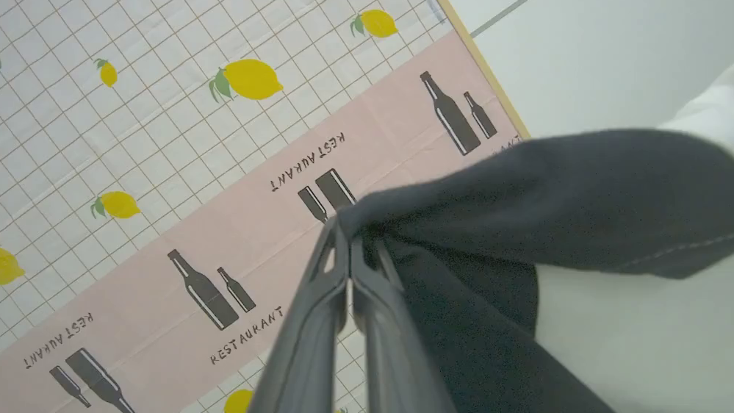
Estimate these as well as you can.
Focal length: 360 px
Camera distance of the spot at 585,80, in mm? That's 926 millimetres.
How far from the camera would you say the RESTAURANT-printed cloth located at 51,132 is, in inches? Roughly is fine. Somewhere near 22 inches.
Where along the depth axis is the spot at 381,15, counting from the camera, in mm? The depth is 676 millimetres.
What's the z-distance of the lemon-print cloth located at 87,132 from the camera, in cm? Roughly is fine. 59 centimetres or so.
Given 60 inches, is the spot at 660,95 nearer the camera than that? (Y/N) Y.
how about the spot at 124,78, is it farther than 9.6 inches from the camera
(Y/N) Y.
